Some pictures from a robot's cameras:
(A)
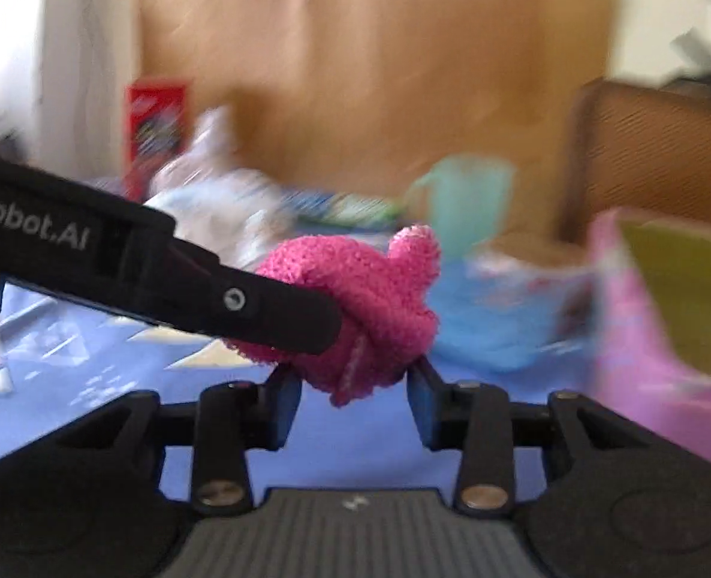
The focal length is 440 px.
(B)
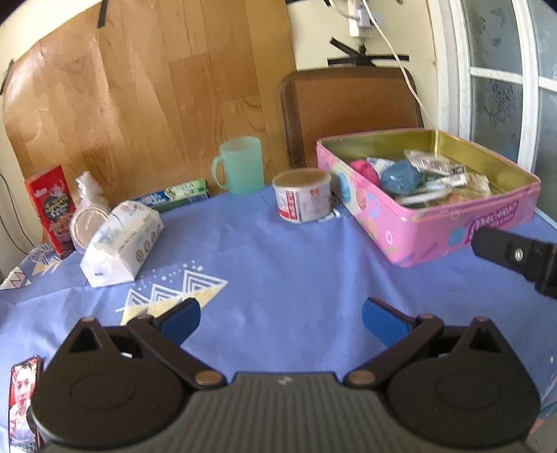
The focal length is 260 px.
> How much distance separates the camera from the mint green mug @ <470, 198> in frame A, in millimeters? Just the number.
449
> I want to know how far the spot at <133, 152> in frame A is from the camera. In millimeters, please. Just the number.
538
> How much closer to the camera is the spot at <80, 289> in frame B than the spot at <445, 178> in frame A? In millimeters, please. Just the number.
150
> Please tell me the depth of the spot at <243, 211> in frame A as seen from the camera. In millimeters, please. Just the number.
410
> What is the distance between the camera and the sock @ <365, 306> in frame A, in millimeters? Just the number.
119
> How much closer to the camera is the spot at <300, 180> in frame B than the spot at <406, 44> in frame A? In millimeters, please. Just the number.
151
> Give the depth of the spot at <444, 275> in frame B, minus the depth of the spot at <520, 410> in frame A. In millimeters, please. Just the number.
148
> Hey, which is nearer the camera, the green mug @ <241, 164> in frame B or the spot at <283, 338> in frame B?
spot at <283, 338> in frame B
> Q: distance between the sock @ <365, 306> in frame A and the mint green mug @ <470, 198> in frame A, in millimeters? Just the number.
363
